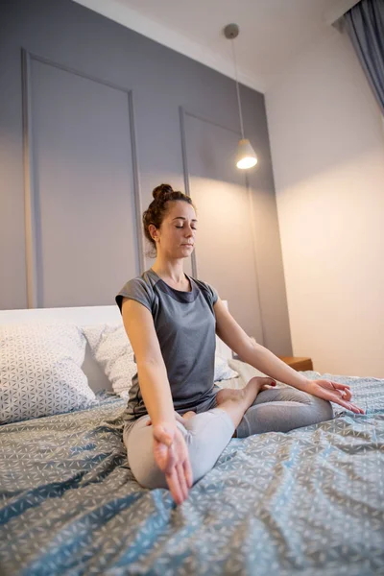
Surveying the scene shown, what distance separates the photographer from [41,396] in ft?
4.42

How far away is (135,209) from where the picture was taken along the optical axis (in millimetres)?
2426

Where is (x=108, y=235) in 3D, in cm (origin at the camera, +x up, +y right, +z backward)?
(36, -57, -226)

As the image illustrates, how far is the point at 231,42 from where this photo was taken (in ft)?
9.63

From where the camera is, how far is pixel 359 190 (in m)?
2.73

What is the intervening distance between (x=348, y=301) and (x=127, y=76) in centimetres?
252

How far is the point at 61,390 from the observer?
1397 mm

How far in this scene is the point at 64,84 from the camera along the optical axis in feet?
7.18

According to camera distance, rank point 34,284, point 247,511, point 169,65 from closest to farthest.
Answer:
point 247,511 < point 34,284 < point 169,65

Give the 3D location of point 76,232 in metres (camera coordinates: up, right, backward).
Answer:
(0.35, -0.74, -2.12)

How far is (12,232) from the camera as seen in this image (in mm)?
1887

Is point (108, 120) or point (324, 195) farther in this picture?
point (324, 195)

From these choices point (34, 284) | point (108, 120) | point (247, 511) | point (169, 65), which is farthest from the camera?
point (169, 65)

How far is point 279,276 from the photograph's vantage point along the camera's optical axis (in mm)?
3338

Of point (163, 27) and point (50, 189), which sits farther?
point (163, 27)

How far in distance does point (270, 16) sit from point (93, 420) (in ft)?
10.6

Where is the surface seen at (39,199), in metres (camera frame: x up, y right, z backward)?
(0.54, -0.92, -2.01)

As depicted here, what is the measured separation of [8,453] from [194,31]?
3.25 m

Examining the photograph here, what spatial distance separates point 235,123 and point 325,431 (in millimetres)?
3015

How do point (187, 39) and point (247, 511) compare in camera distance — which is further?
point (187, 39)

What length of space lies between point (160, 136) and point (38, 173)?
1.05m

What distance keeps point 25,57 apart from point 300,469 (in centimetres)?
255

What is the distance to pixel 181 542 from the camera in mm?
505
